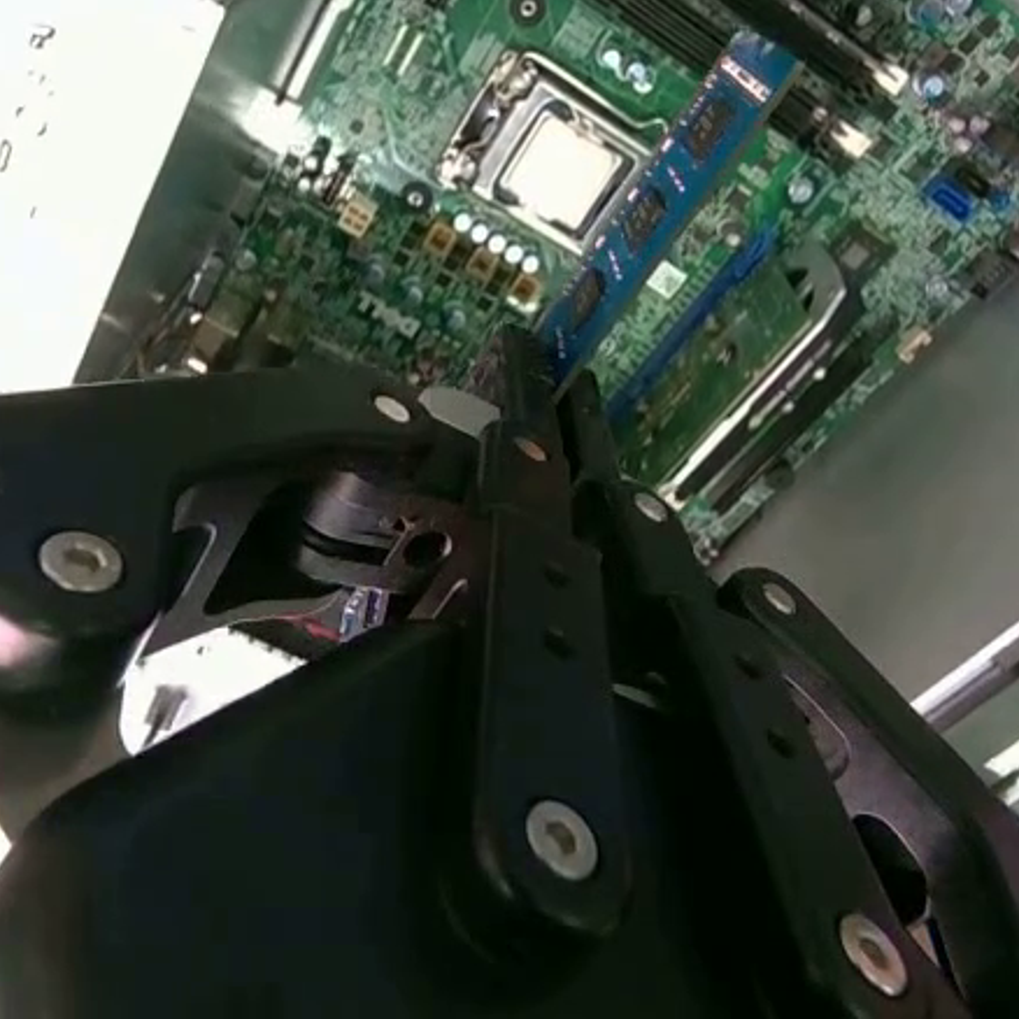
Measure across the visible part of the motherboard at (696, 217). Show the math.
True size: about 25.7 cm
Edge pixels: (306, 88), (971, 308)
Size in the image = sqrt((971 - 306)^2 + (308 - 88)^2) = 700 px
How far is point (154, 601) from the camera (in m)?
0.07
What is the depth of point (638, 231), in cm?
15.0
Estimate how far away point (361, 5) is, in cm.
30.2
